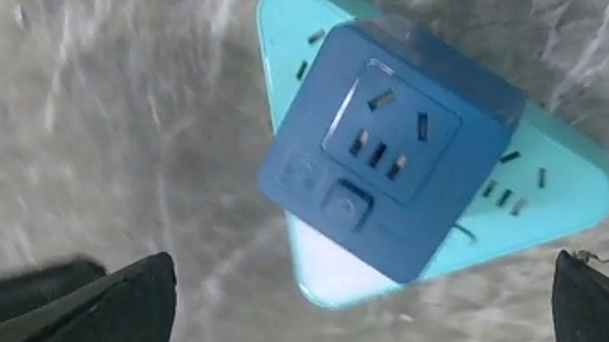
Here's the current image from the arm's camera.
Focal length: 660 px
Which vertical edge of the frame is the closest one to the socket at (549, 187), right or left? -> right
If the image is revealed gradually from the bottom up, which of the plug at (394, 132) or the socket at (549, 187) appears first? -> the socket
Split the photo with one vertical cut so the plug at (394, 132) and the socket at (549, 187) land in different parts: is the socket at (549, 187) in the left or right part? -> right
